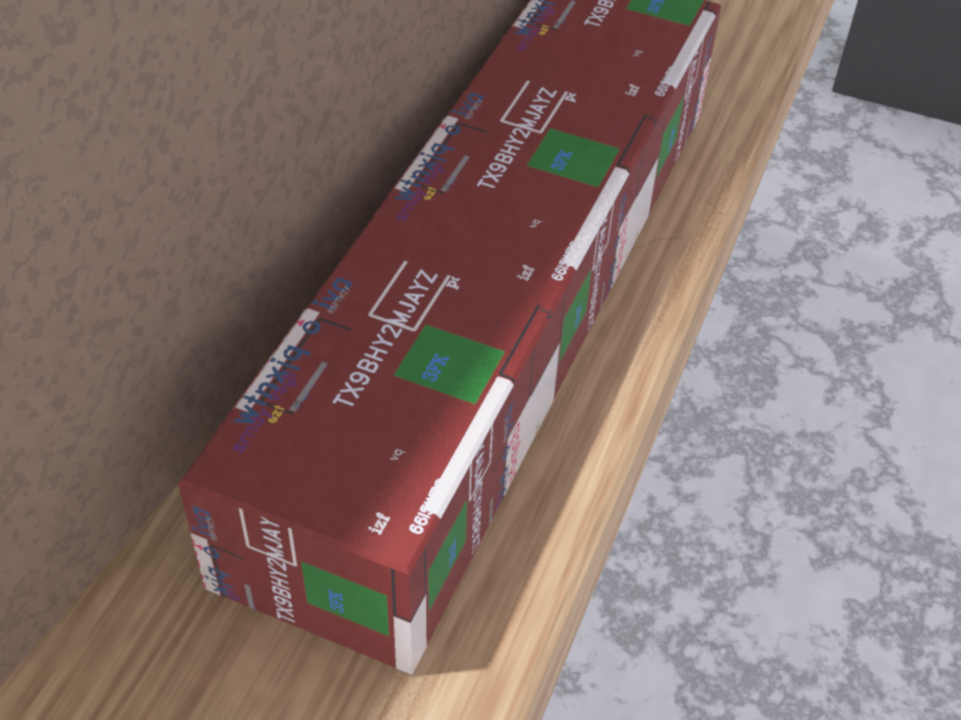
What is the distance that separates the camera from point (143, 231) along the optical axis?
0.717 ft

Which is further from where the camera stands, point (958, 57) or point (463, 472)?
point (958, 57)

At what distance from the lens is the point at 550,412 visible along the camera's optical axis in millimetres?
280

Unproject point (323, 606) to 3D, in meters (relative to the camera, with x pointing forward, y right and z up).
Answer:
(0.232, -0.029, -0.045)

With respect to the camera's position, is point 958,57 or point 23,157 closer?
point 23,157

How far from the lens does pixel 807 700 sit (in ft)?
3.545

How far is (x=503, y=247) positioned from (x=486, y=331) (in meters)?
0.024

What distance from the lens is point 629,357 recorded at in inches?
11.47

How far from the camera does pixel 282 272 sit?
270 millimetres

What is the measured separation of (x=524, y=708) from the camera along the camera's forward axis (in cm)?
23.6

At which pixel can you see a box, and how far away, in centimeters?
(449, 330), 24.6 centimeters

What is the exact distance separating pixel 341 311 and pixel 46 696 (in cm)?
8.9

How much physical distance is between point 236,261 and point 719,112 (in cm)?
15.9

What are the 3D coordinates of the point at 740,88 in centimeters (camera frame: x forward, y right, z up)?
(35.9, 7.3, 7.6)

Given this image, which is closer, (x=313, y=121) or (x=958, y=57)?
(x=313, y=121)

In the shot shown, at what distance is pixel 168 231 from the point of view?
0.740 ft

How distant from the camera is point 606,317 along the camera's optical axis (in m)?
0.299

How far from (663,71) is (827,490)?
98.6cm
